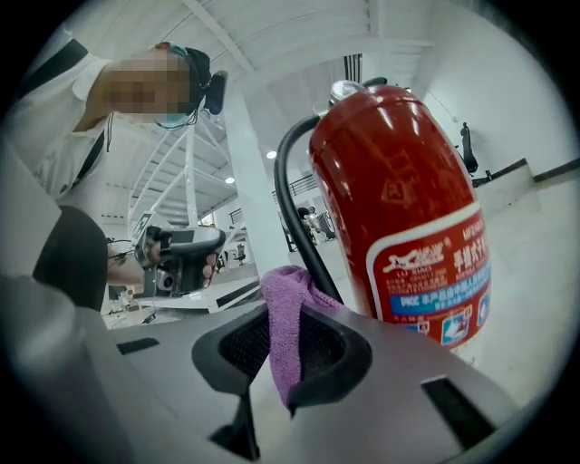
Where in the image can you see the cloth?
[285, 320]

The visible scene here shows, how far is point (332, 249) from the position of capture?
968mm

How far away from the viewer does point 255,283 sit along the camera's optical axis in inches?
39.94

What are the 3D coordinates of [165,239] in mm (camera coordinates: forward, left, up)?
(168, 188, -8)

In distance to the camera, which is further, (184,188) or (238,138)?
(238,138)

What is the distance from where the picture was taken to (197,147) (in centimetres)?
94.9

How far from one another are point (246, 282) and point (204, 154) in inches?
48.34

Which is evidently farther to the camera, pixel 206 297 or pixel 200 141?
pixel 200 141

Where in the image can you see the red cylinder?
(409, 209)

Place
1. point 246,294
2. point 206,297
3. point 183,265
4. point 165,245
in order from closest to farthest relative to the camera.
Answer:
point 165,245 → point 183,265 → point 206,297 → point 246,294

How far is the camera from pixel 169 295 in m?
0.167

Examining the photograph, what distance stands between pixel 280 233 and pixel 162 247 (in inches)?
39.99

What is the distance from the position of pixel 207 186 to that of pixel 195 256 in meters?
1.007

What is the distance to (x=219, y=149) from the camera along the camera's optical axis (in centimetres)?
108.4

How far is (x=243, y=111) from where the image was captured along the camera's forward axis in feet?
4.316

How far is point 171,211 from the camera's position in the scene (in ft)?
3.561

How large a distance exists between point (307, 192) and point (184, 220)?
625.3 centimetres

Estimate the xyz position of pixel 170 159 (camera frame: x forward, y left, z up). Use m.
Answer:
(0.927, 1.068, 0.680)

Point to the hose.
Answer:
(293, 217)

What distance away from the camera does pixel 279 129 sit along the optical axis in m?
5.418
